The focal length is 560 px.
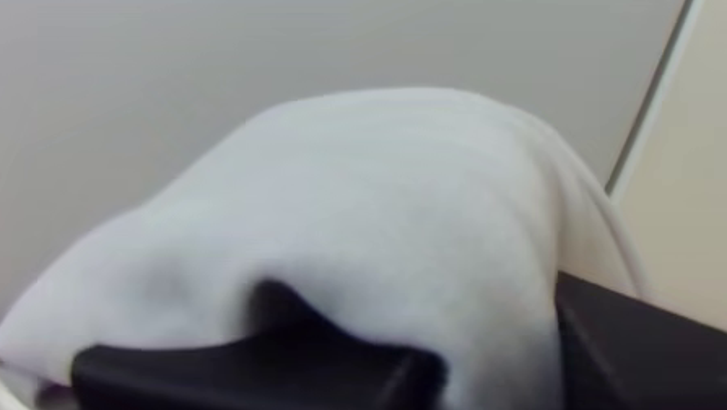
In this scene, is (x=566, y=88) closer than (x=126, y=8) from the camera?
No

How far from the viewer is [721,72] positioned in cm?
47.8

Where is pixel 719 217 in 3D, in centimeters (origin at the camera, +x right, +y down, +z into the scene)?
(42.3, 2.5, 57.5)

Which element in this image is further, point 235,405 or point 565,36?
point 565,36

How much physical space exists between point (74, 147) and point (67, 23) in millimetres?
103

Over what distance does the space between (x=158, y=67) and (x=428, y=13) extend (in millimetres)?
223

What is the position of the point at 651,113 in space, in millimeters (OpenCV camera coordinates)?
(284, -89, 497)

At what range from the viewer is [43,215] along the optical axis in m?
0.457

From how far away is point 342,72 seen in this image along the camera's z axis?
44.5 centimetres

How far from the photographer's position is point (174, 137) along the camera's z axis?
44.7cm

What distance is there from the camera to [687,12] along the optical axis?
1.491 ft

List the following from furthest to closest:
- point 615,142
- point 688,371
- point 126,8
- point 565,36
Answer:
point 615,142 > point 565,36 > point 126,8 > point 688,371

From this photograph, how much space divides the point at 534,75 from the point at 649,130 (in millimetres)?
145

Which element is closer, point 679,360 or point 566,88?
point 679,360

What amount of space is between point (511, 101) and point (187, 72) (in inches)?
11.00

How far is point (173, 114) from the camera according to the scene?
0.438 metres

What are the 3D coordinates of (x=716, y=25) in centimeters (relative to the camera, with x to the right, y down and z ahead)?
(34.5, -17.6, 45.2)

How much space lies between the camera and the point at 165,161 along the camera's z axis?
455 millimetres

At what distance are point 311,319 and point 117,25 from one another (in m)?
0.401

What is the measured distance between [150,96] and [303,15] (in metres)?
0.141

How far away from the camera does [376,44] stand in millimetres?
435

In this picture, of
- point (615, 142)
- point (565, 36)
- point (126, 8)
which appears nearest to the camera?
point (126, 8)

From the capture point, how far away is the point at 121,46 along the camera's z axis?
0.404 metres
